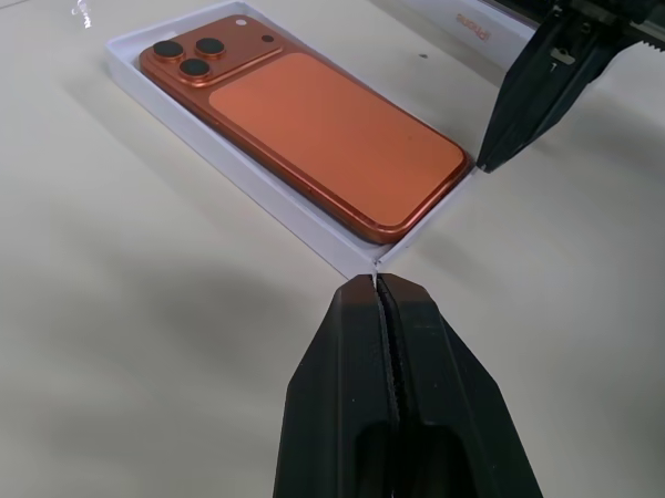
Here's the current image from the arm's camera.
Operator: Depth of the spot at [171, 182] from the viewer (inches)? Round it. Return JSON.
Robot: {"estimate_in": 8}
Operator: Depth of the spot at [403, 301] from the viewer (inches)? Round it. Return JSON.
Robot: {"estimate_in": 3}
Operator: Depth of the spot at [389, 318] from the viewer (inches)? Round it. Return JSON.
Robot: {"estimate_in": 3}
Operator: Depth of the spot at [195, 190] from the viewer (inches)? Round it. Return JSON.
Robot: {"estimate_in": 8}
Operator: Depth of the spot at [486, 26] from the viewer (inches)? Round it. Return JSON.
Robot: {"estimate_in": 12}
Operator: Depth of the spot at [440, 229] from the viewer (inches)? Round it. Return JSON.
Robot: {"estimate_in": 8}
